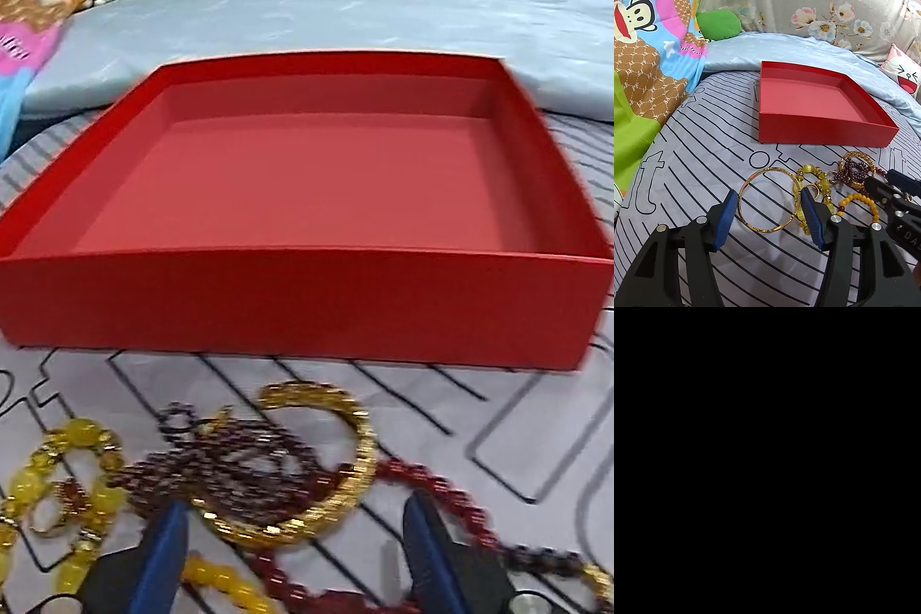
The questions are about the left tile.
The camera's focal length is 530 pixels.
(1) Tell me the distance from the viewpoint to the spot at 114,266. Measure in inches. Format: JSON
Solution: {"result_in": 6.7}
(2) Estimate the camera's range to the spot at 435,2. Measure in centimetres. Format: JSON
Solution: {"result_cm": 52.4}
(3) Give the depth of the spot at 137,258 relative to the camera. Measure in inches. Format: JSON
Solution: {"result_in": 6.5}
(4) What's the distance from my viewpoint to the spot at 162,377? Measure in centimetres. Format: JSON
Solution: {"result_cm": 19.4}
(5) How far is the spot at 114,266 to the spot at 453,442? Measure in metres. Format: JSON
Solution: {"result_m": 0.126}
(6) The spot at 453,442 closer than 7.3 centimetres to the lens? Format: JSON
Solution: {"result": false}
